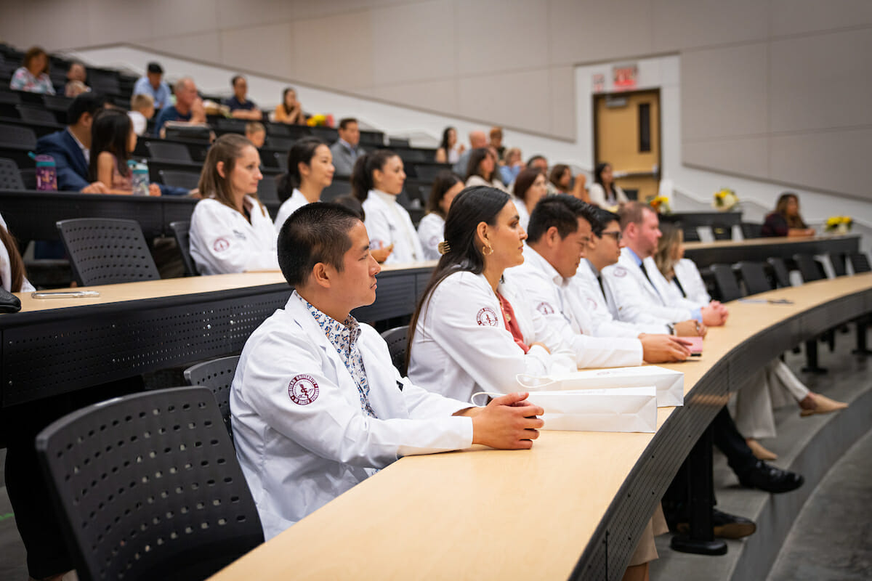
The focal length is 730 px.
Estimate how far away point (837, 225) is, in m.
7.766
